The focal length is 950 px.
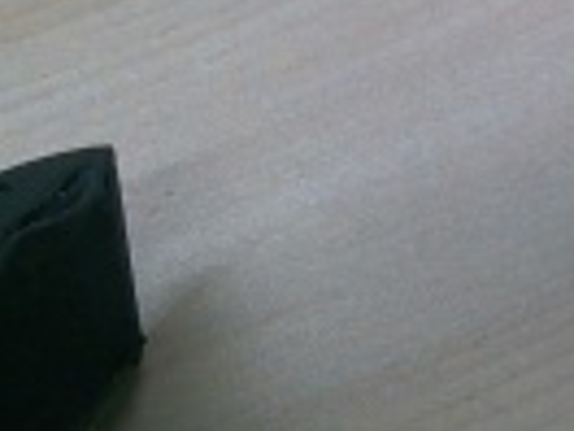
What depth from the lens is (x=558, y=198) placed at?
0.101 metres

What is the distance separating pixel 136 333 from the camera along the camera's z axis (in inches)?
4.06

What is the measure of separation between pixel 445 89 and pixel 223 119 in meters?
0.026

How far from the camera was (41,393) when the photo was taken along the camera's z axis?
0.263ft

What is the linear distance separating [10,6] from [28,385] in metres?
0.063

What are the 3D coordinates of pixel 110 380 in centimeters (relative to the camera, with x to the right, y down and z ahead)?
(-1.5, 1.5, 9.5)

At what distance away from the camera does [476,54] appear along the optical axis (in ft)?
0.360

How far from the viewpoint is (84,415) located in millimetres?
86

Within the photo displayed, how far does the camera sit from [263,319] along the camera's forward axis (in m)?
0.104

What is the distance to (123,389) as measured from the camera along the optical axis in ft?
0.344

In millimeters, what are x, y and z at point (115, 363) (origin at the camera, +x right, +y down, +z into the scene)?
(-15, 14, 95)

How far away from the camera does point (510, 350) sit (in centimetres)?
9.7

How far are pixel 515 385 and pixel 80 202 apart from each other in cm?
4.5

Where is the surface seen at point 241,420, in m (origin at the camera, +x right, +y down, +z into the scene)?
(-0.004, 0.020, 0.101)

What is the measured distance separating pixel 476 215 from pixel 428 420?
2.2 centimetres

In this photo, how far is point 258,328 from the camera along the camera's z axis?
104mm
